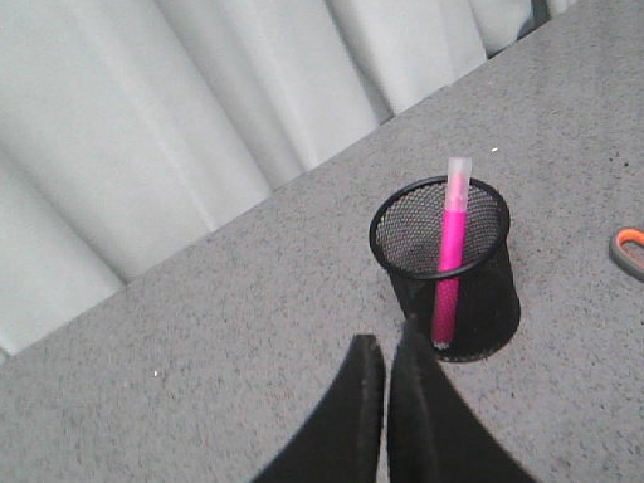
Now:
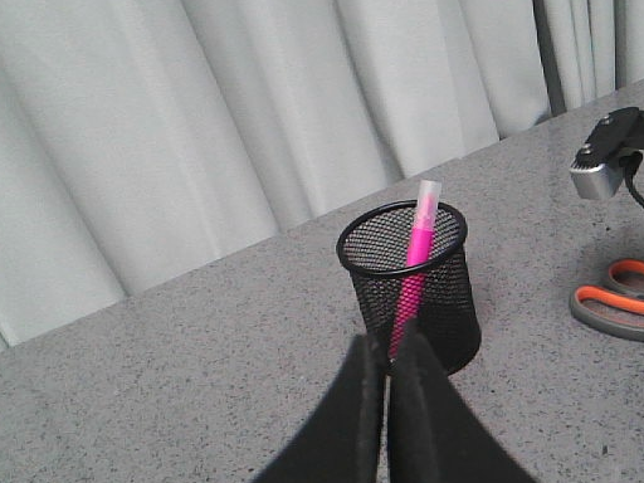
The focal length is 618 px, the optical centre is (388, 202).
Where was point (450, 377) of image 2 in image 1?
[493, 357]
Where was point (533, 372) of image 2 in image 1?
[582, 341]
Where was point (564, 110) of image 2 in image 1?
[548, 14]
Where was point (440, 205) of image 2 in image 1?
[472, 182]
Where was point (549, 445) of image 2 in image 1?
[613, 422]
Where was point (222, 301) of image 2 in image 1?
[232, 282]
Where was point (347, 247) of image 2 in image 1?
[380, 238]
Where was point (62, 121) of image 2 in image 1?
[15, 110]
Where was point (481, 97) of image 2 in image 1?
[469, 17]
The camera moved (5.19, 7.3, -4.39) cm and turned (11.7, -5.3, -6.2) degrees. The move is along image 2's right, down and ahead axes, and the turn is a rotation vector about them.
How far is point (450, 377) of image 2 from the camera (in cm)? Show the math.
Same point in image 1: (493, 357)
Lens distortion: small
Without the rotation = (493, 357) rotated by (-11.7, 5.3, 6.2) degrees = (537, 520)
Shift in y = 520 - 377 = 143 px
Pixels from centre = 520 - 202 = 318 px
Depth = (focal length · move down - pixels from centre · move ahead) / shift = (618 · 7.3 - 318 · (-4.39)) / 143 = (4511.4 - (-1396.02)) / 143 = 5907.42 / 143 = 41.3 cm
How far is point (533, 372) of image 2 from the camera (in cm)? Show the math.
Same point in image 1: (582, 341)
Lens distortion: small
Without the rotation = (582, 341) rotated by (-11.7, 5.3, 6.2) degrees = (639, 516)
Shift in y = 516 - 372 = 144 px
Pixels from centre = 516 - 202 = 314 px
Depth = (focal length · move down - pixels from centre · move ahead) / shift = (618 · 7.3 - 314 · (-4.39)) / 144 = (4511.4 - (-1378.46)) / 144 = 5889.86 / 144 = 40.9 cm
